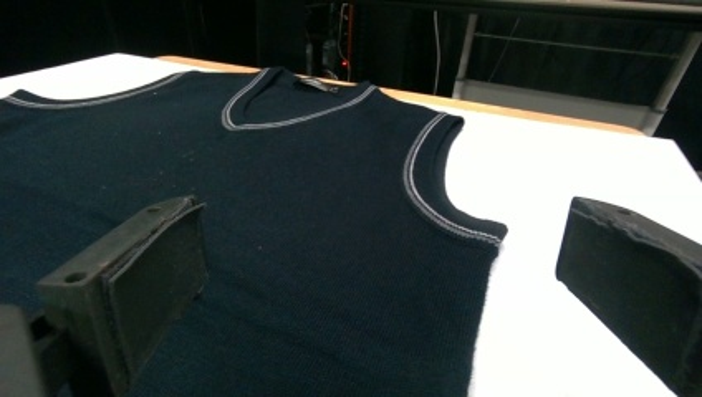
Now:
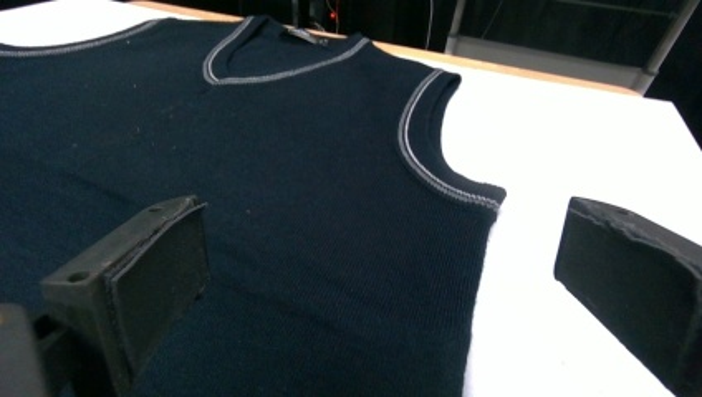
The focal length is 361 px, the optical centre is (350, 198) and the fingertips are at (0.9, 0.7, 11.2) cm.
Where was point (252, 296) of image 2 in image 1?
[261, 328]
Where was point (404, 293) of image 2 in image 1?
[407, 325]
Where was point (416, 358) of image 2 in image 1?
[418, 388]
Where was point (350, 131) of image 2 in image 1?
[357, 172]
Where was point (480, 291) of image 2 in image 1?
[482, 325]
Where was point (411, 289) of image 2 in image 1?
[414, 322]
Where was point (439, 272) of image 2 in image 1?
[441, 305]
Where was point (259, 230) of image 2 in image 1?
[270, 265]
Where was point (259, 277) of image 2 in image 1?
[268, 309]
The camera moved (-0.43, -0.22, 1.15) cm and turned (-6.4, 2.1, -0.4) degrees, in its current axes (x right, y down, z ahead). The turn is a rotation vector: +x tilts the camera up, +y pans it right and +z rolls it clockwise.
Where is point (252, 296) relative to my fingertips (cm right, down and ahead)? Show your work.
In image 1: (261, 328)
Lens distortion: small
With the camera's turn undone = (261, 328) rotated by (6.4, -2.1, 0.4) degrees = (249, 284)
Parallax in y = 284 - 296 = -12 px
Pixels from centre = 284 - 198 = 86 px
Depth = (focal length · move down - pixels from centre · move ahead) / parallax = (361 · (-0.22) - 86 · 1.15) / (-12) = (-79.42 - 98.9) / (-12) = -178.32 / (-12) = 14.9 cm
Right of the camera = (x - centre x) · depth / focal length = (252 - 350) · 14.9 / 361 = -4.0 cm
Down from the camera = (y - centre y) · depth / focal length = (296 - 198) · 14.9 / 361 = 4.0 cm
From the fingertips = (right, down, depth) - fingertips = (-4.0, 4.0, 14.9) - (0.9, 0.7, 11.2) = (-4.9, 3.3, 3.7) cm
If I closed now, would that point be between the fingertips? no
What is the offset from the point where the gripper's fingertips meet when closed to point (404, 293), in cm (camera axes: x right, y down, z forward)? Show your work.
In image 1: (407, 325)
Lens distortion: small
With the camera's turn undone = (407, 325) rotated by (6.4, -2.1, 0.4) degrees = (391, 281)
Parallax in x = 391 - 404 = -13 px
Pixels from centre = 391 - 350 = 41 px
Depth = (focal length · move right - pixels from centre · move ahead) / parallax = (361 · (-0.43) - 41 · 1.15) / (-13) = (-155.23 - 47.15) / (-13) = -202.38 / (-13) = 15.6 cm
Right of the camera = (x - centre x) · depth / focal length = (404 - 350) · 15.6 / 361 = 2.3 cm
Down from the camera = (y - centre y) · depth / focal length = (293 - 198) · 15.6 / 361 = 4.1 cm
From the fingertips = (right, down, depth) - fingertips = (2.3, 4.1, 15.6) - (0.9, 0.7, 11.2) = (1.4, 3.4, 4.4) cm
If I closed now, would that point be between the fingertips? no
